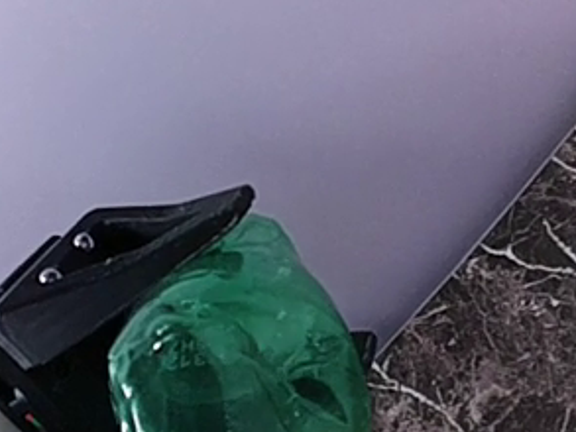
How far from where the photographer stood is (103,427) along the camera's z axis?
0.619 ft

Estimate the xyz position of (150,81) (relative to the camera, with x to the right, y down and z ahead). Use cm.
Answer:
(-11.5, -11.4, 55.2)

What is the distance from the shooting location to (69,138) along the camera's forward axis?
54.3cm

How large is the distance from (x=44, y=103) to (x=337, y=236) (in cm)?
30.2

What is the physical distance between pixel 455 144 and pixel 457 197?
0.057 metres

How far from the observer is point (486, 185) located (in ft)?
2.287

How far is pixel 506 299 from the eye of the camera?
0.589m

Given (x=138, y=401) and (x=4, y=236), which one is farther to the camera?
(x=4, y=236)

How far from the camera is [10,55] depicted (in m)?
0.506

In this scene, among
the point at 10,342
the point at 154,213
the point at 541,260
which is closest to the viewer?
the point at 10,342

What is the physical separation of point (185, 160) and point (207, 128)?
3.3 cm

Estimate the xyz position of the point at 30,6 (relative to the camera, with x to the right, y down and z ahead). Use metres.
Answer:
(-0.207, -0.171, 0.500)

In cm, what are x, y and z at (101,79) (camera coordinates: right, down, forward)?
(-15.4, -11.4, 53.8)

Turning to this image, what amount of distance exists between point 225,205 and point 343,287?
19.97 inches

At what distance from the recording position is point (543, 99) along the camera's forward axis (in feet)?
2.264

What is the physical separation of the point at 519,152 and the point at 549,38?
128mm

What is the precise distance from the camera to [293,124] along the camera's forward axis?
607mm

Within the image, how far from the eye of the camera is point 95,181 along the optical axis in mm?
561

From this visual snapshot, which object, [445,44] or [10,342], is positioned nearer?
[10,342]

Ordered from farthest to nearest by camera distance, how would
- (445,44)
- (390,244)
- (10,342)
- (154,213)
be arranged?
(390,244) > (445,44) > (154,213) > (10,342)

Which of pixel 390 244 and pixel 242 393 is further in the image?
pixel 390 244

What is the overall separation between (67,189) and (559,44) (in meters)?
0.524

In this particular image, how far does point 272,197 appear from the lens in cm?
62.1
